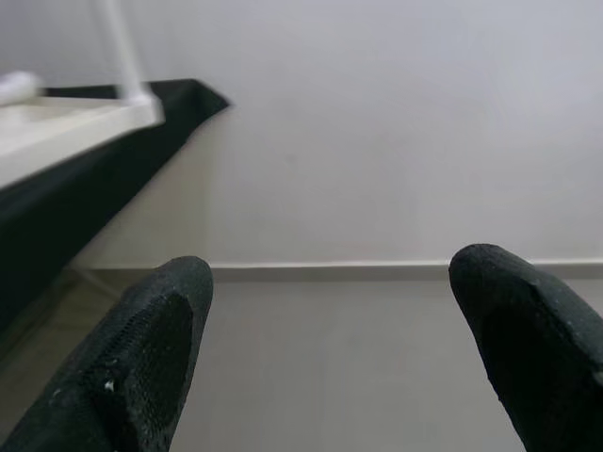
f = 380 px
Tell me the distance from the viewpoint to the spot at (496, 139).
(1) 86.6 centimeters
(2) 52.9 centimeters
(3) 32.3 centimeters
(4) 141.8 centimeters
1
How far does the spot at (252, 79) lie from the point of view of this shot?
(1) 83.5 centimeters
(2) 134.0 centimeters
1
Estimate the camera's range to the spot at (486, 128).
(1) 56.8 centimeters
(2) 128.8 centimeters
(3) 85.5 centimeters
3
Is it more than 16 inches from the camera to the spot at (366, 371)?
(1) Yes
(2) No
1
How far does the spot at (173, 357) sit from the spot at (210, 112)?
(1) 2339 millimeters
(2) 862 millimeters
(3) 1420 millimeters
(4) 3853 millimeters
2
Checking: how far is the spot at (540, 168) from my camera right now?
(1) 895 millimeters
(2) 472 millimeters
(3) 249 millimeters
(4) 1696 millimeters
1
